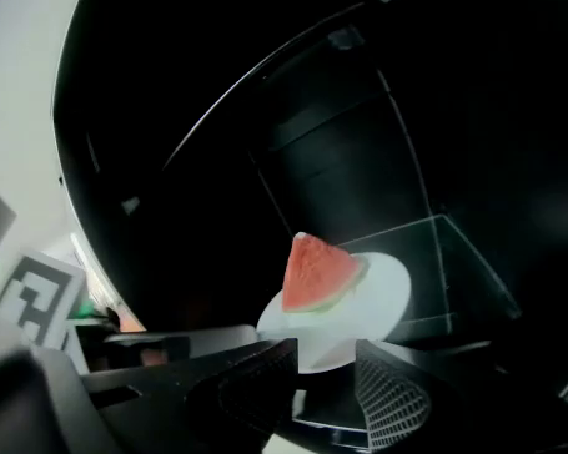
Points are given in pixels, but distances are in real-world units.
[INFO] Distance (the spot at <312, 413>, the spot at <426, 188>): 44.5 centimeters
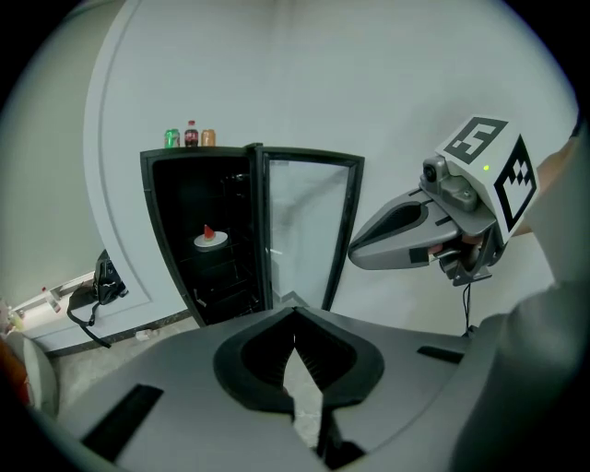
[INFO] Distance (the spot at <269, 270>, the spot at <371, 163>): 62.7 centimeters
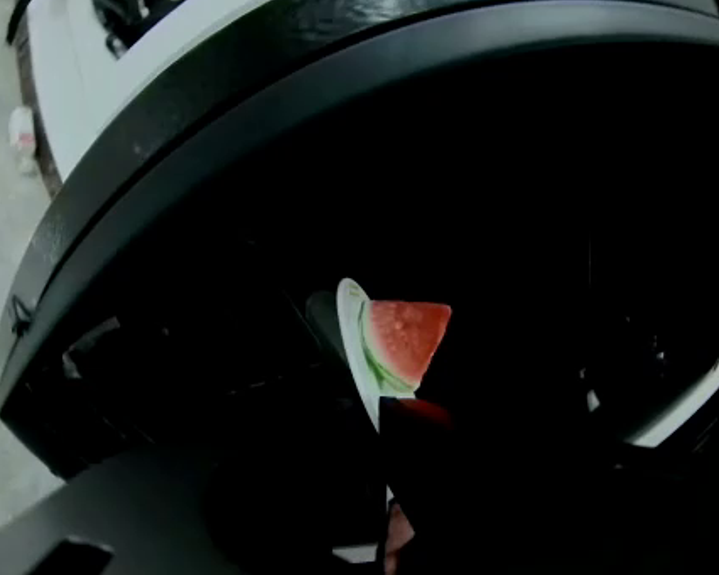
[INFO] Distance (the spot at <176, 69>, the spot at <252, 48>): 2.1 centimeters
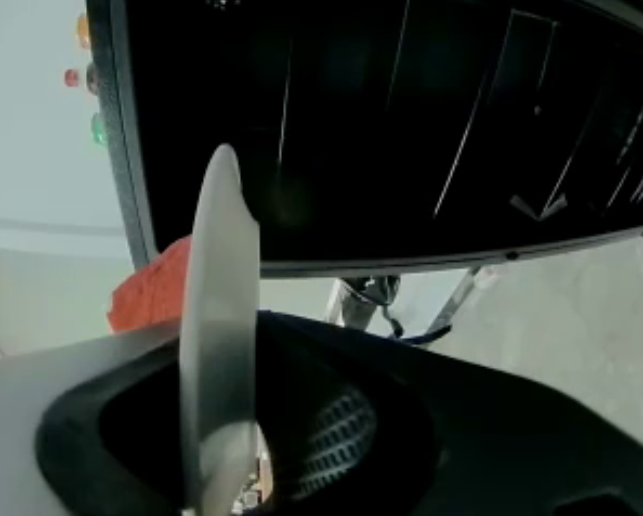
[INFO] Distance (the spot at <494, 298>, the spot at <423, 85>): 95.8 centimeters
